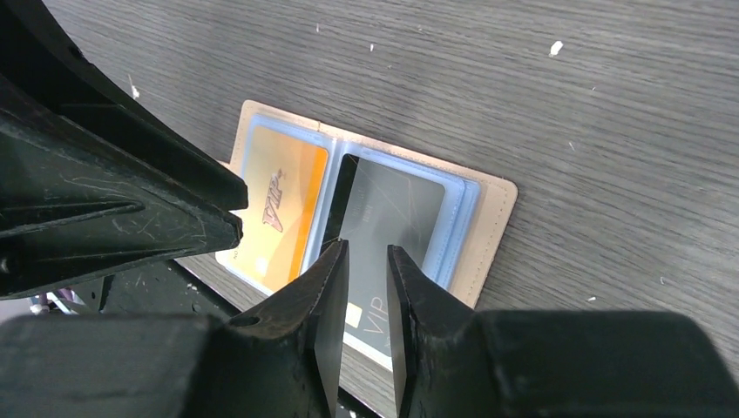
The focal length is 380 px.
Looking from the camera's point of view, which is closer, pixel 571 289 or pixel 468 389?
pixel 468 389

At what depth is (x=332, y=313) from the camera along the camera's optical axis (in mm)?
107

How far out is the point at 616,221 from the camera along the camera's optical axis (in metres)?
0.14

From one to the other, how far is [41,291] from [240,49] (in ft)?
0.52

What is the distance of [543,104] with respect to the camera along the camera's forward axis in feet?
0.48

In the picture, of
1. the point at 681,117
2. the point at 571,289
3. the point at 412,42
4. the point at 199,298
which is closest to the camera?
the point at 681,117

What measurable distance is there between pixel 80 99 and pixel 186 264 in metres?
0.15

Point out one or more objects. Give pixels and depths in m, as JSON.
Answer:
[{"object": "card holder", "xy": [492, 218], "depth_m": 0.156}]

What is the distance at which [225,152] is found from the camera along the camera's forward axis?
0.23 metres

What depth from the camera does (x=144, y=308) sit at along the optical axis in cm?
29.0

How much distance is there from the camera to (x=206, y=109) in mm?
238

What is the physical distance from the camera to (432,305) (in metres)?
0.09

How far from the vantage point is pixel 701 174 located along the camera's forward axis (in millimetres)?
125

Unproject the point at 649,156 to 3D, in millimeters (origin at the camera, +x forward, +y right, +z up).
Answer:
(131, 98, 19)

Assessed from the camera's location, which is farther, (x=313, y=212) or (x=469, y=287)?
(x=313, y=212)

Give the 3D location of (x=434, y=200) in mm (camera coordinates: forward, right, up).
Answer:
(162, 27, 4)

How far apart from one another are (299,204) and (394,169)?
0.06 meters

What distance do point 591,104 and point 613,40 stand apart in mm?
23
